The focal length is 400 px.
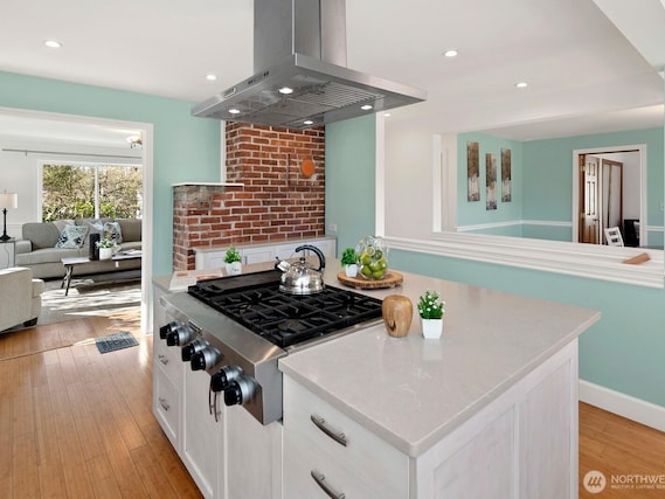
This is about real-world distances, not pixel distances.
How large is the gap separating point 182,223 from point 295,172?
4.36ft

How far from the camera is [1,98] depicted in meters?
3.13

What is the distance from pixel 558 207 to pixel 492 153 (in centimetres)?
154

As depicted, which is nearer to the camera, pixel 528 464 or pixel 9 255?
pixel 528 464

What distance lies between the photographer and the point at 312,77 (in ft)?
4.48

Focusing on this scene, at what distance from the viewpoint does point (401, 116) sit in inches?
195

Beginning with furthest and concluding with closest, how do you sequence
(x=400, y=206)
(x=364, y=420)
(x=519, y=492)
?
(x=400, y=206), (x=519, y=492), (x=364, y=420)

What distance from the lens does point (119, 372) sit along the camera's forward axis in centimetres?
303

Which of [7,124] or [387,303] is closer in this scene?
[387,303]

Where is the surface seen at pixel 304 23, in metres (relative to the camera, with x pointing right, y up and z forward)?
(-0.11, 0.88, 1.57)

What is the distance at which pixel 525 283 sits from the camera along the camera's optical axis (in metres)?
2.91

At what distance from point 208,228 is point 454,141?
3.54 m

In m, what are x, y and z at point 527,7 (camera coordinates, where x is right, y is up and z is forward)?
(1.06, 1.31, 2.22)

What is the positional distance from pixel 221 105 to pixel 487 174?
5.82 m

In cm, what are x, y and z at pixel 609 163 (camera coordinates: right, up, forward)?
(513, 160, 766)

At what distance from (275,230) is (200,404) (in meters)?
2.92

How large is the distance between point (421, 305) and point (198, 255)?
2.89 metres

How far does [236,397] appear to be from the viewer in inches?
45.6

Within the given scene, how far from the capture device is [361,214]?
13.8 ft

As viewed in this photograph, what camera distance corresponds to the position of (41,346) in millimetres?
3494

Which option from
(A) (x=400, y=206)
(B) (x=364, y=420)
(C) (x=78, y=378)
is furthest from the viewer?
(A) (x=400, y=206)

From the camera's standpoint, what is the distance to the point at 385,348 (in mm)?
1222

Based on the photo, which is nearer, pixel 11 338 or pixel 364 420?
pixel 364 420
